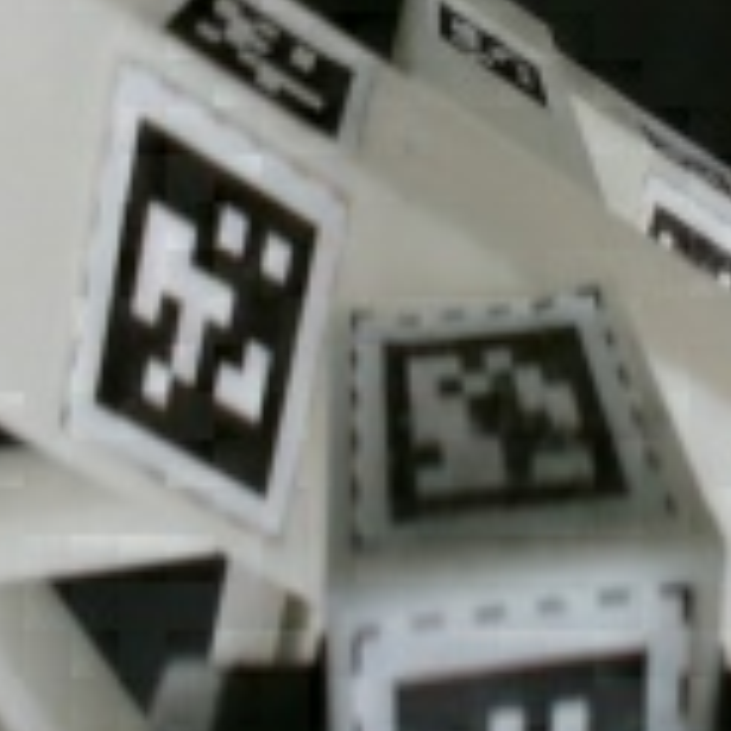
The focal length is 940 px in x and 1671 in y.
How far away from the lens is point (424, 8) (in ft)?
0.488

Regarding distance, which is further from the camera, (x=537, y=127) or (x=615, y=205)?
(x=615, y=205)

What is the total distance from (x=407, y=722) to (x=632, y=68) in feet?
0.465

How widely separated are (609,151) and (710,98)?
0.053 meters

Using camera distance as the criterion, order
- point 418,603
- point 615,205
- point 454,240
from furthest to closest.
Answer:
point 615,205, point 454,240, point 418,603

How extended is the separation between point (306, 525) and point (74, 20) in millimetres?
45

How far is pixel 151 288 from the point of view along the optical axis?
4.72 inches

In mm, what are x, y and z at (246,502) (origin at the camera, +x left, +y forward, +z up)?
(15, 125, -10)

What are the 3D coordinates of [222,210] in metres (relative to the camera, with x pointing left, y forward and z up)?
(0.017, 0.117, 0.011)

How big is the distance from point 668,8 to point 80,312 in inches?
5.05

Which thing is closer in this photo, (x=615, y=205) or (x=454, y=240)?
(x=454, y=240)

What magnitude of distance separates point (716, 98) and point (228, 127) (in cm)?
12.4

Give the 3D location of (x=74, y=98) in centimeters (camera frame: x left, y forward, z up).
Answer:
(3.5, 11.6, 1.8)

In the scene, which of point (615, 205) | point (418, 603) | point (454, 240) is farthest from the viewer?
point (615, 205)

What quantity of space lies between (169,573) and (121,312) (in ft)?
0.384

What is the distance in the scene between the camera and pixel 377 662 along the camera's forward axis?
0.074 meters

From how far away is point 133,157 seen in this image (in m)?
0.117

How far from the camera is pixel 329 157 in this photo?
11.4cm

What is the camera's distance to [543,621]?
0.073 m

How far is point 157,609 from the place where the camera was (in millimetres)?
235

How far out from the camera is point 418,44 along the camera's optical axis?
0.450ft

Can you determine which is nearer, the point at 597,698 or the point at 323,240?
the point at 597,698

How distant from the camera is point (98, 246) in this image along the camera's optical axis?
12.0 cm
